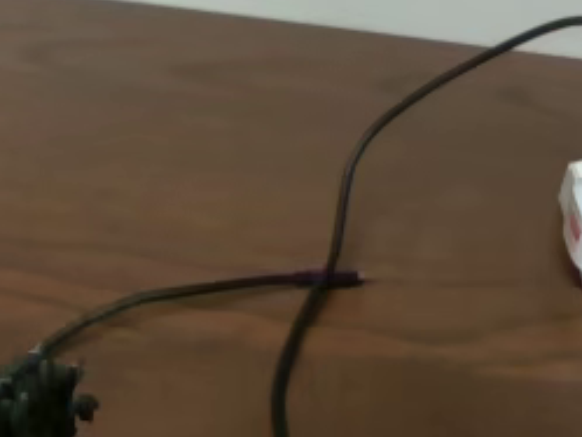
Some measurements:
camera depth of the spot at pixel (169, 407): 304mm
closer to camera (the spot at pixel (377, 19) vs the spot at pixel (501, 398)): The spot at pixel (501, 398)
the spot at pixel (176, 281) distance from lens: 359mm
distance camera to the spot at pixel (328, 379): 313mm
camera-to-spot at pixel (12, 17) distance: 574mm
estimated depth of the spot at pixel (550, 176): 431mm
spatial distance the spot at pixel (328, 379) to the spot at pixel (550, 176): 202mm
